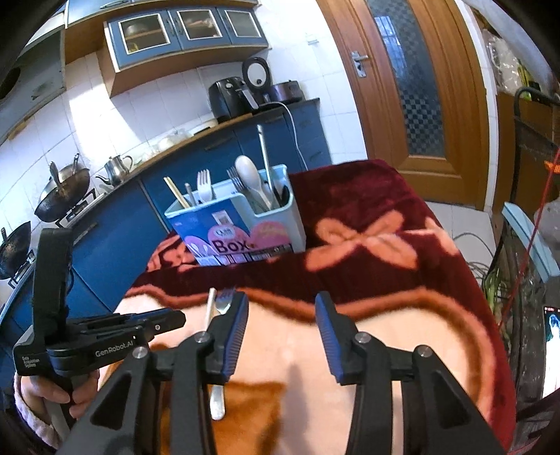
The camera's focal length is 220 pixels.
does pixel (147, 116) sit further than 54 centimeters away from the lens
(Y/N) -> Y
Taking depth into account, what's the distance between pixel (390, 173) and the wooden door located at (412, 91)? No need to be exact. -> 101 centimeters
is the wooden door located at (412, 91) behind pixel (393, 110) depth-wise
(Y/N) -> N
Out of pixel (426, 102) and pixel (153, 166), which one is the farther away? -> Pixel (426, 102)
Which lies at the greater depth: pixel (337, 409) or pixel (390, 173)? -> Pixel (390, 173)
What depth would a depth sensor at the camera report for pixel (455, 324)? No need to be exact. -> 13 centimeters
